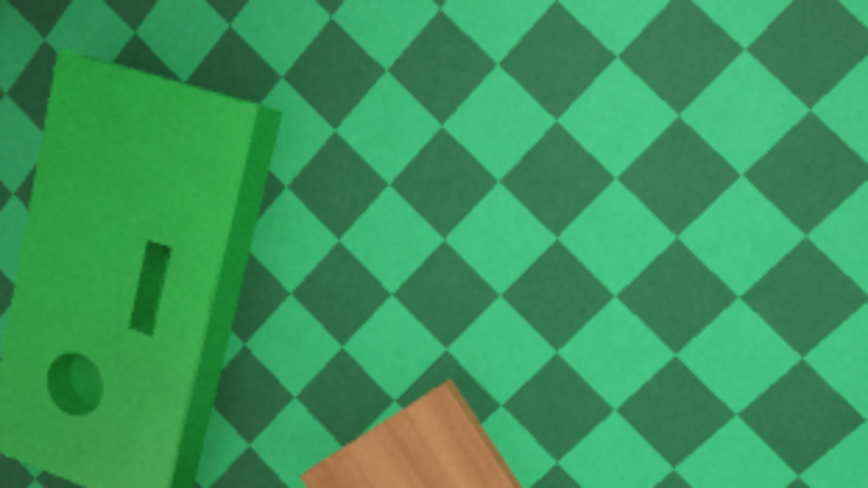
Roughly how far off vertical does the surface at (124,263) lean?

90°

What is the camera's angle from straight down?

14°

